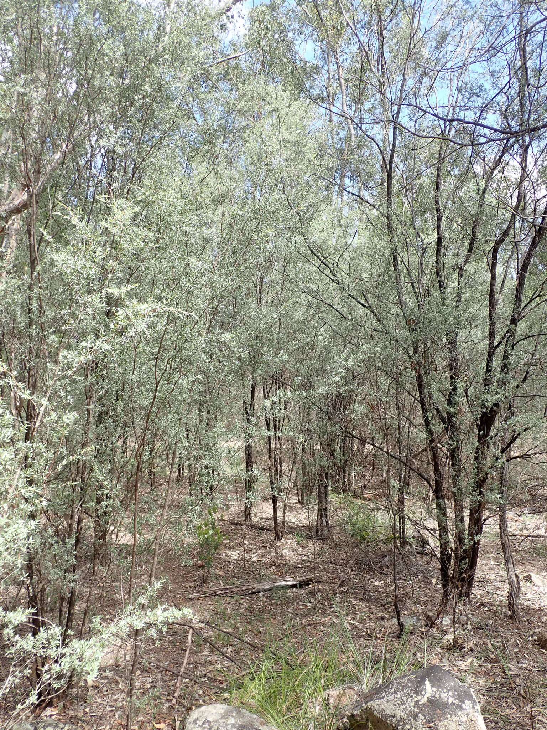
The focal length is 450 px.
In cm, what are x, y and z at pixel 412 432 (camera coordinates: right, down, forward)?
(145, 70, 471)

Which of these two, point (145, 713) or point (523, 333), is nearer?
point (145, 713)

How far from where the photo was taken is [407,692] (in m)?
2.60

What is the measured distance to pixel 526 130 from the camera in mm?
2201

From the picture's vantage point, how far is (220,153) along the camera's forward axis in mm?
4793

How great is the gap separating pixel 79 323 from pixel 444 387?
127 inches

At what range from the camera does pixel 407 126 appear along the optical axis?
4.95 m

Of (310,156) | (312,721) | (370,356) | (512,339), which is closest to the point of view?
(312,721)

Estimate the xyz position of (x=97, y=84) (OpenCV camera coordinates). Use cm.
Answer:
(-124, -197, 316)

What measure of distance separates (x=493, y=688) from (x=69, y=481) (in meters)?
3.44

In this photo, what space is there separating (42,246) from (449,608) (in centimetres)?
490

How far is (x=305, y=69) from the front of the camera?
5328mm

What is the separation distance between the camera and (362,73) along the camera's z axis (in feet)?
16.8

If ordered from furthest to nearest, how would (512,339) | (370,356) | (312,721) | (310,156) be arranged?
1. (310,156)
2. (370,356)
3. (512,339)
4. (312,721)

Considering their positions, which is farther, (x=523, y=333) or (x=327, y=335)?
(x=327, y=335)

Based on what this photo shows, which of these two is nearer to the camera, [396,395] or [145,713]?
[145,713]

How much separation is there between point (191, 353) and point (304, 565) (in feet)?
13.4

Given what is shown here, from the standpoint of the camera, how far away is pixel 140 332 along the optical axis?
2924 mm

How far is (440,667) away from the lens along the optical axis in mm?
2781

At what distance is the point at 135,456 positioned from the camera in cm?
309

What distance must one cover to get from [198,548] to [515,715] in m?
4.08

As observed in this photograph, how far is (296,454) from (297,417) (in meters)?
0.59

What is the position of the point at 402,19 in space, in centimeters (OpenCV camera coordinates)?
(140, -375, 489)
